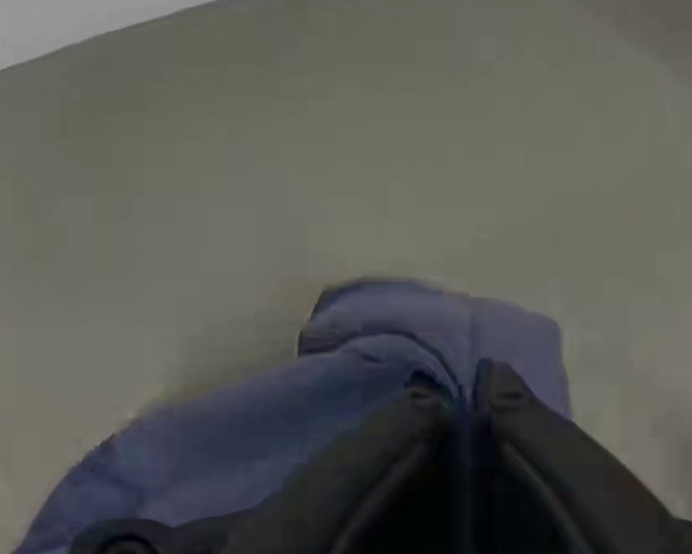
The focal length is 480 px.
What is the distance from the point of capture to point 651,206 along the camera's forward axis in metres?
0.405

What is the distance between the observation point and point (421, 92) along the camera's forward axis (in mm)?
540

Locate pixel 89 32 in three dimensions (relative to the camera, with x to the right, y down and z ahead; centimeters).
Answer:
(-53.9, -43.5, 79.1)

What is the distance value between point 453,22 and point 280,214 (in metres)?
0.449

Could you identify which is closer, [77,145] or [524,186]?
[524,186]

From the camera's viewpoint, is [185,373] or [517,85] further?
[517,85]

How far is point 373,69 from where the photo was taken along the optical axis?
581 millimetres

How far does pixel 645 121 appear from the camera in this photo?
47.3 cm

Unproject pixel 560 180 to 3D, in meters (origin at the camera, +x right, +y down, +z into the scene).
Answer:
(0.215, -0.094, 0.438)

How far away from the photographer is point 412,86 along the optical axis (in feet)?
1.809

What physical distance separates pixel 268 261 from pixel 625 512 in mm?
376

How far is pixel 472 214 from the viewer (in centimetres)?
42.5

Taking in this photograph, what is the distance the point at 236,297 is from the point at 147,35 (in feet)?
1.896

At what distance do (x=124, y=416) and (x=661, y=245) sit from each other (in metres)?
0.485

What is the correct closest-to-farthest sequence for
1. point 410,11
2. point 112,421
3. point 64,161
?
point 112,421, point 64,161, point 410,11

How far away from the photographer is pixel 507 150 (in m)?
0.468

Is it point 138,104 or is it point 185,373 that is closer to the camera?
point 185,373

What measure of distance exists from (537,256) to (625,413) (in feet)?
0.508

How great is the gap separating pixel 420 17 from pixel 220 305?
0.552 m

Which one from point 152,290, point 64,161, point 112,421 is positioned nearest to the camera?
point 112,421

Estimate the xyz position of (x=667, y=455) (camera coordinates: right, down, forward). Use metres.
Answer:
(0.220, 0.145, 0.283)

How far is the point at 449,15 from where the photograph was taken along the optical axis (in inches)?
26.25

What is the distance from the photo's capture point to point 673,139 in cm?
45.1
